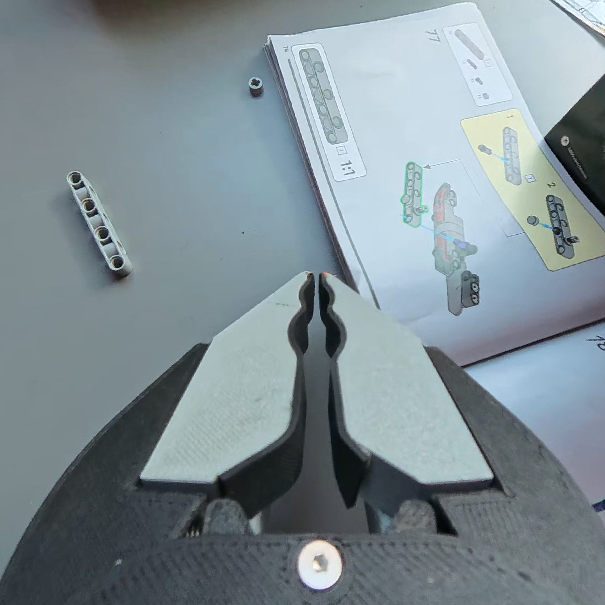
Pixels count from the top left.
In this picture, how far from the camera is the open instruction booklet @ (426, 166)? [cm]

18.5 cm

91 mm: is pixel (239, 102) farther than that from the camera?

yes

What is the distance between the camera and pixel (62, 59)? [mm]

206 mm

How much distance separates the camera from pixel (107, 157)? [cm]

19.2 cm

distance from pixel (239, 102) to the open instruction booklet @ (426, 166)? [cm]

10.4 cm

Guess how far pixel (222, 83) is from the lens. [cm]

20.4 cm

